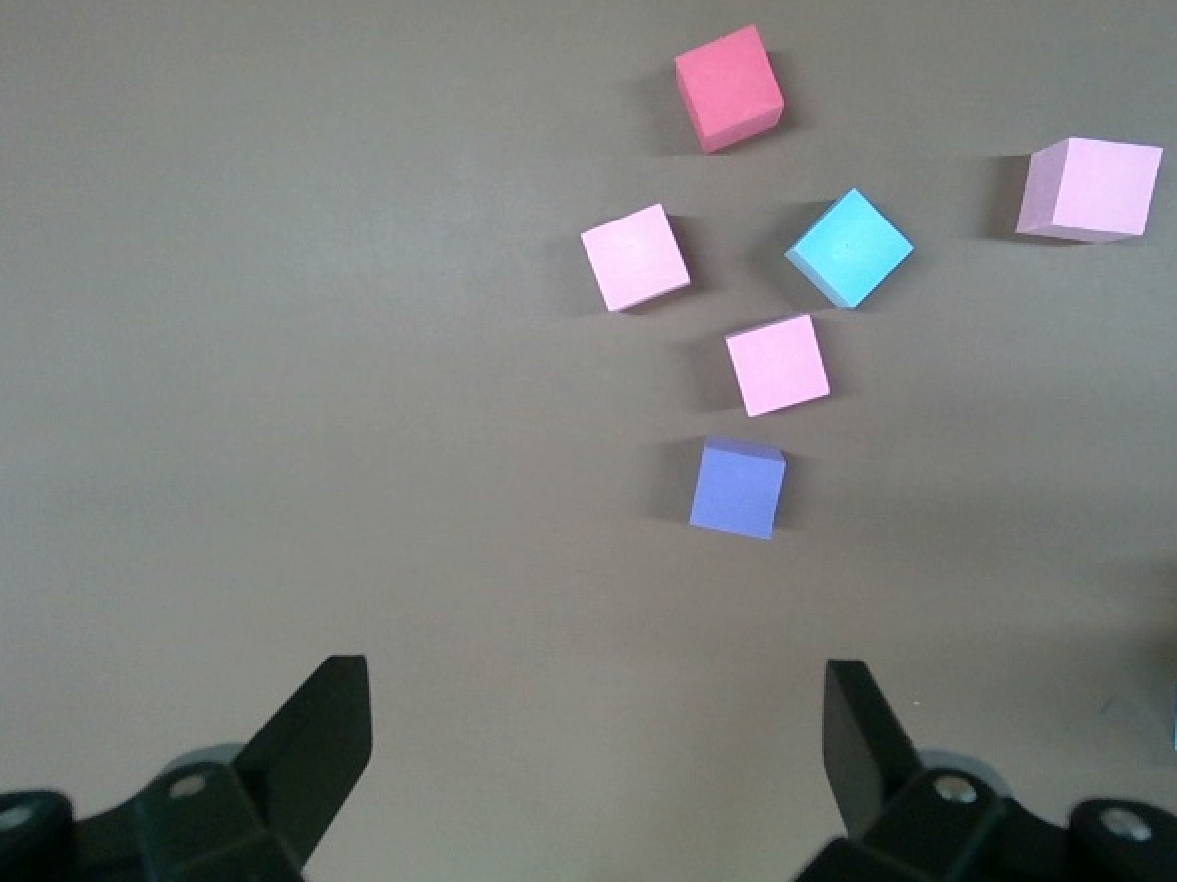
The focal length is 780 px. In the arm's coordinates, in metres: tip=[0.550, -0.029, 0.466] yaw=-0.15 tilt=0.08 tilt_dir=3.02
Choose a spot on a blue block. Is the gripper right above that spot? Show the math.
Blue block: at (848, 252)
Where the gripper would land: (677, 435)
Gap right in the picture ≈ 0.126 m
Gap up in the picture ≈ 0.137 m
Picture right, in the arm's axes = (cos(yaw), sin(yaw)) = (cos(-0.15), sin(-0.15)) = (0.989, -0.149)
Picture up, in the arm's axes = (-sin(yaw), cos(yaw)) = (0.149, 0.989)
Move = gap right × picture right + gap up × picture up = 0.126 × (0.989, -0.149) + 0.137 × (0.149, 0.989) = (0.145, 0.117) m
New position = tip + move = (0.550, -0.029) + (0.145, 0.117) = (0.695, 0.088) m
Length of the move = √(0.145² + 0.117²) = 0.186 m
Lined up (within 0.02 m)? 0.186 ≥ 0.02, so no
